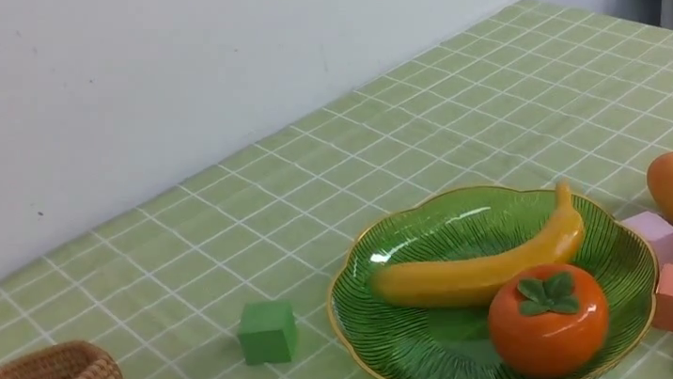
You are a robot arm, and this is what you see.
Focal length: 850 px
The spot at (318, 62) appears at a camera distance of 101.0 cm.
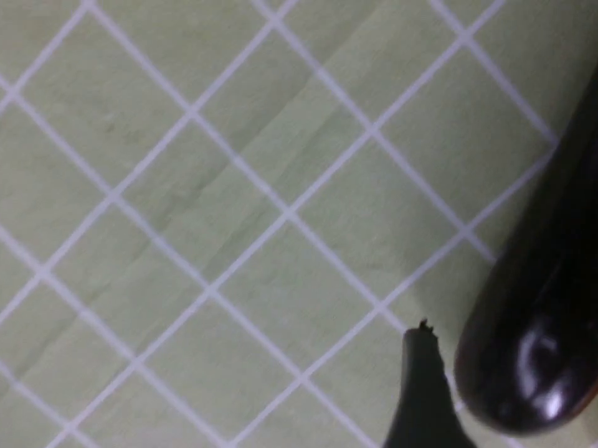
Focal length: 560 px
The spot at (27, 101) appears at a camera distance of 20.2 cm.
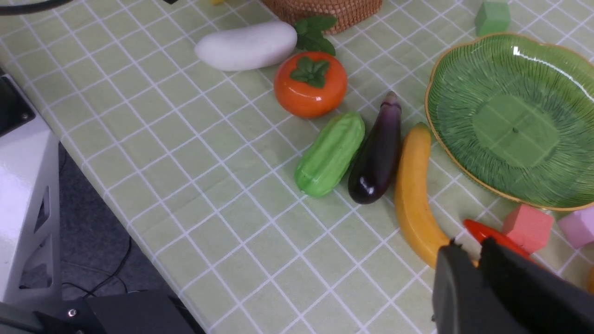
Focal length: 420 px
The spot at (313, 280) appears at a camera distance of 43.4 cm.
